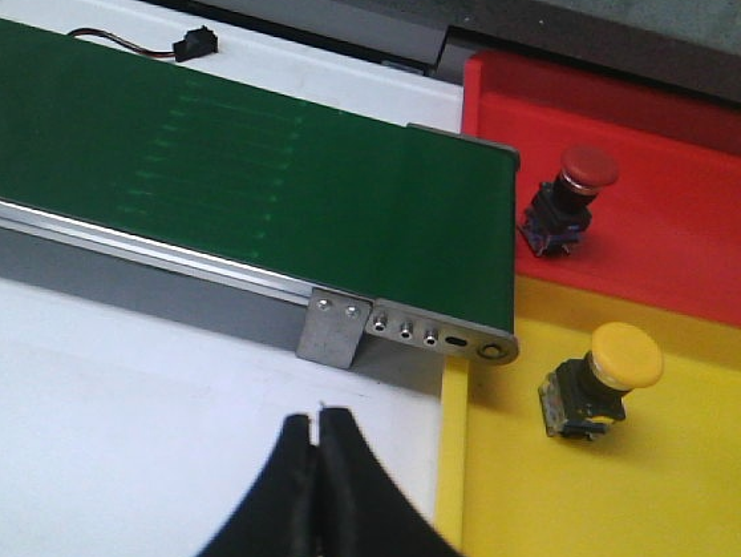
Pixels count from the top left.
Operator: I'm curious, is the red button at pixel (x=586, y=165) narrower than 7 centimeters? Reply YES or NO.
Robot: YES
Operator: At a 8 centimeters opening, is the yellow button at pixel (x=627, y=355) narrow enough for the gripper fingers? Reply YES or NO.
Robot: YES
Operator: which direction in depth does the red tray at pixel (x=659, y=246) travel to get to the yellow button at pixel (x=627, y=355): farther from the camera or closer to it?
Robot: closer
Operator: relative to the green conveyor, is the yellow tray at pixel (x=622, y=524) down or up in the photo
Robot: down
